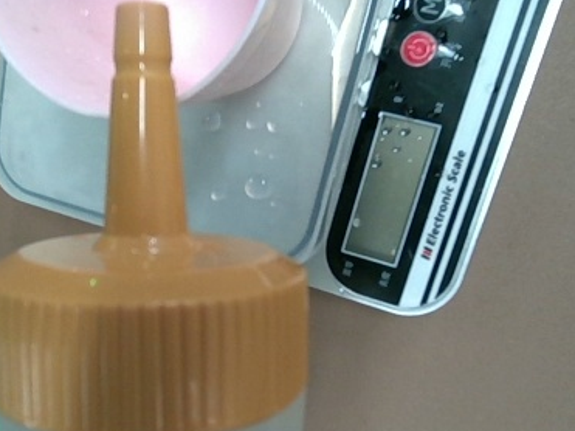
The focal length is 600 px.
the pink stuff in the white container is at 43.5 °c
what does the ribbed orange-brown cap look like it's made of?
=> plastic
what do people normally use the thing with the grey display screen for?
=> weighing things
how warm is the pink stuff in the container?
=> 43.5 °c
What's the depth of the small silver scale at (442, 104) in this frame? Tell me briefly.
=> About 220 mm.
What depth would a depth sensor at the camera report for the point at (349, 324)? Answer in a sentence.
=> It's about 263 mm away.
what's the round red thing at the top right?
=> a power button
